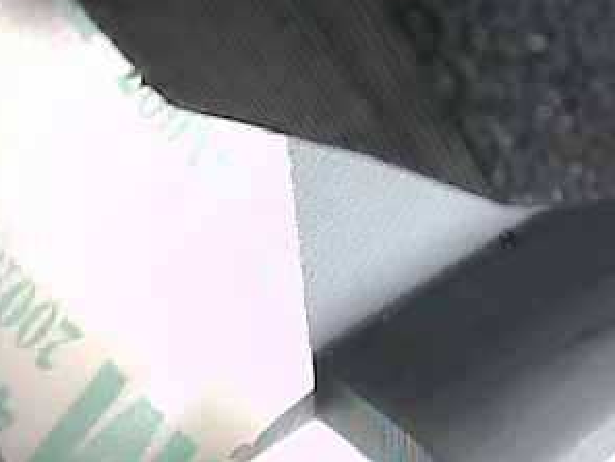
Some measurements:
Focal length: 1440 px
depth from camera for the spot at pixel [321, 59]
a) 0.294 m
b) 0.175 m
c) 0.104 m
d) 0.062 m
d)
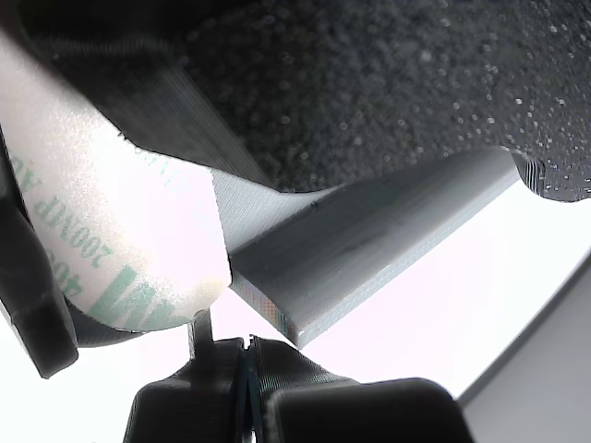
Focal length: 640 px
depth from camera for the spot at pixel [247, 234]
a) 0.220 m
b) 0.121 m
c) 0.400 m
b)
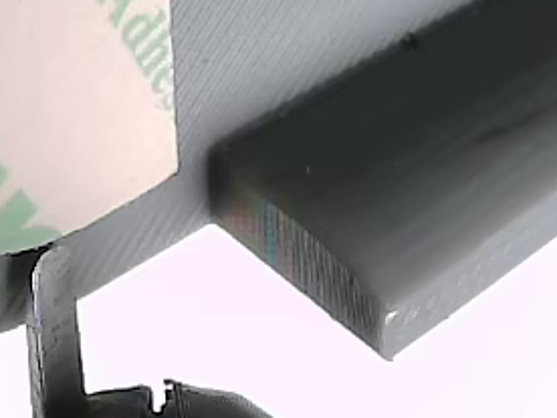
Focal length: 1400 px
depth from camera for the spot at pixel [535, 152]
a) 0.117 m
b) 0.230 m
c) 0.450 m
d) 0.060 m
a)
